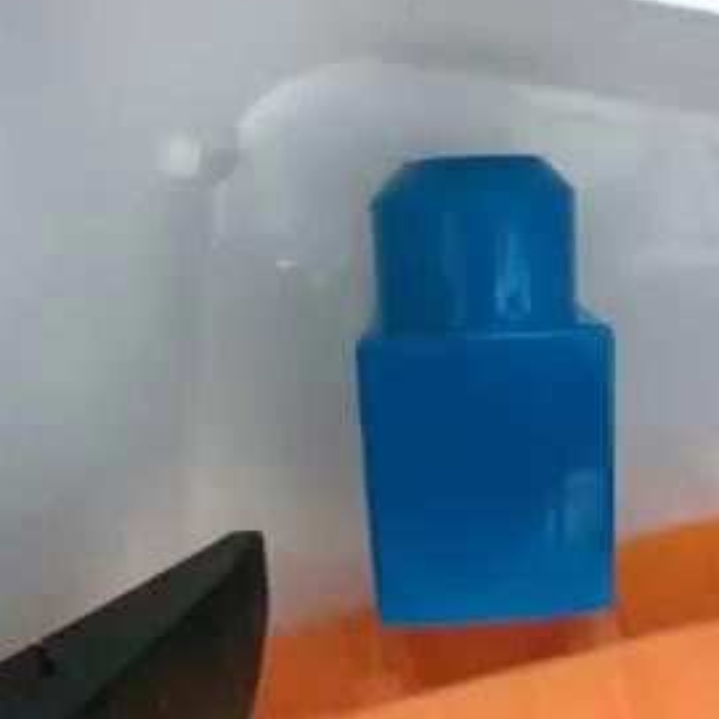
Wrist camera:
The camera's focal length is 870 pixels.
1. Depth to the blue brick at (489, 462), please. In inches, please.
4.2 in
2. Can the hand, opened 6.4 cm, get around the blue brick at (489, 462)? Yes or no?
Yes
